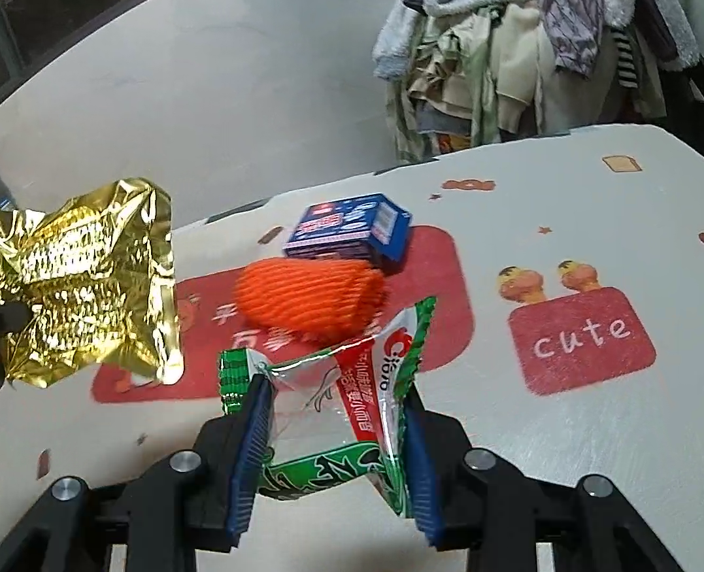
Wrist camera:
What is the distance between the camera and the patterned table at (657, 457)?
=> Close to 15.5 cm.
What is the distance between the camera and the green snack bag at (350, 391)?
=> Close to 12.0 cm.
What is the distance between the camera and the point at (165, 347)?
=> Close to 19.5 cm.
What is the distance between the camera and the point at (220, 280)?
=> Close to 43.0 cm.
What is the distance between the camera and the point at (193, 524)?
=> Close to 6.1 cm.
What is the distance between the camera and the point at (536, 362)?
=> Close to 23.2 cm.
